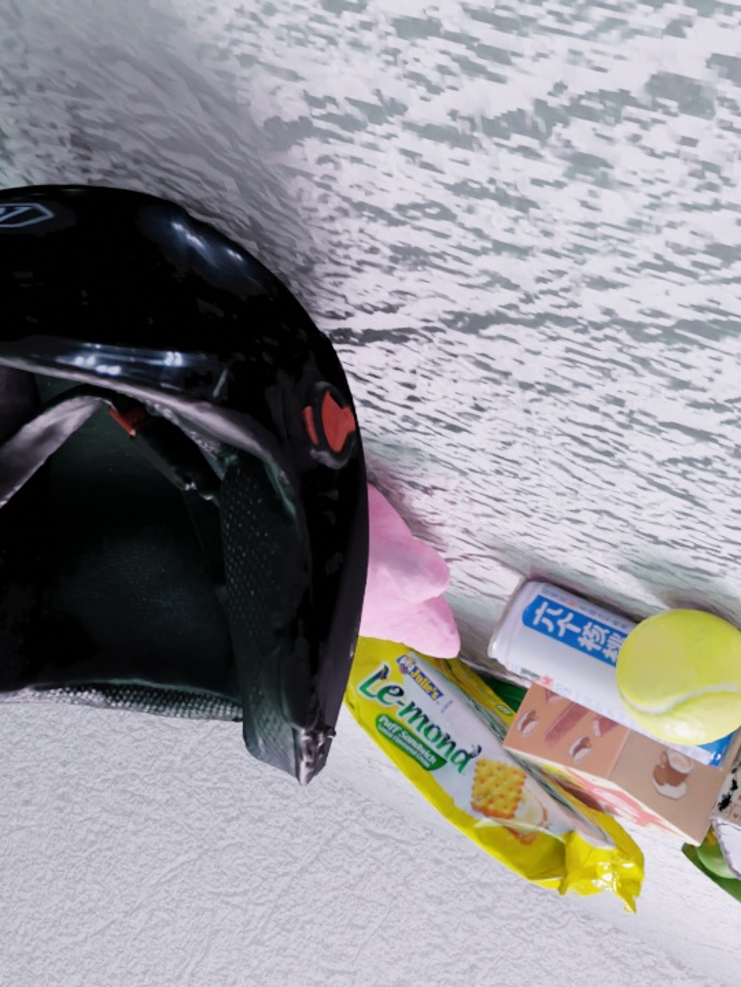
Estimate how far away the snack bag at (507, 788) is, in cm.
87.6
